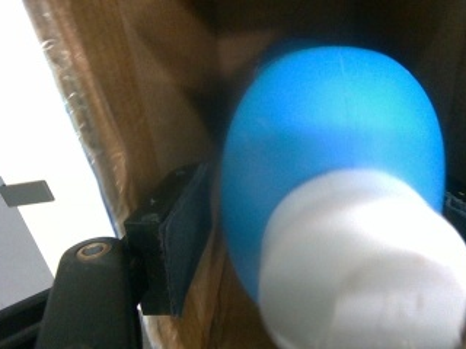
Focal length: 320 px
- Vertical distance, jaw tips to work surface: 5.3 in
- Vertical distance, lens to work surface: 9.2 in
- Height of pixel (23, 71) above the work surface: 0.0 in
